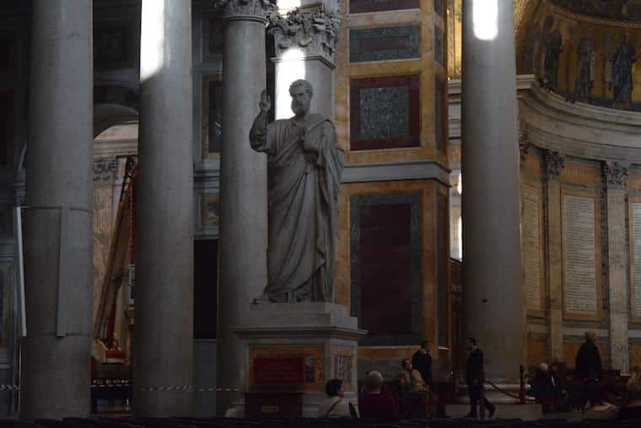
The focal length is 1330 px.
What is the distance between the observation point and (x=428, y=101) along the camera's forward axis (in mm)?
21391

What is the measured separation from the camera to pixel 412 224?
21.3 metres

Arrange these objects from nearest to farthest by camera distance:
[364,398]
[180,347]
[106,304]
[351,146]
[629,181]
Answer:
[364,398], [180,347], [351,146], [106,304], [629,181]

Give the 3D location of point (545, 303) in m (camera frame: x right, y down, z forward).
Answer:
(5.23, 2.08, 30.88)

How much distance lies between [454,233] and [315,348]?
55.7 ft

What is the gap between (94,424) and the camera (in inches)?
303

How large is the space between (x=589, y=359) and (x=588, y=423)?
13.6 m

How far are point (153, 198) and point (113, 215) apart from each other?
1337 centimetres

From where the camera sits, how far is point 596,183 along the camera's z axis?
106 feet

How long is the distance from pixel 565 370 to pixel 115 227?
9.81 m

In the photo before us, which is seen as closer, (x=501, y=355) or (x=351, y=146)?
(x=501, y=355)

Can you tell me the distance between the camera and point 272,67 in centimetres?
2189

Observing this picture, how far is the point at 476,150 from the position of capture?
18.4 meters

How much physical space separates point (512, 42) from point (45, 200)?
8.13 meters

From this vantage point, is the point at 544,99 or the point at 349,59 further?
the point at 544,99

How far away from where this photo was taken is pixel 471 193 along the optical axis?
18.4 metres

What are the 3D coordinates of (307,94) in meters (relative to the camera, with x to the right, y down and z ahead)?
(-0.13, -1.16, 12.88)

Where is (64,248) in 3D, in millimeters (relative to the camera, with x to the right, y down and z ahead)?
(-2570, 347, 13328)

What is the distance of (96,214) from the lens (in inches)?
1142

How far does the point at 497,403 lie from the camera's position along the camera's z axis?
17.6m

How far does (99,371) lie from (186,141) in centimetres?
960

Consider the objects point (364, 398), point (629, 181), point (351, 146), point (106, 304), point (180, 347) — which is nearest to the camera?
point (364, 398)
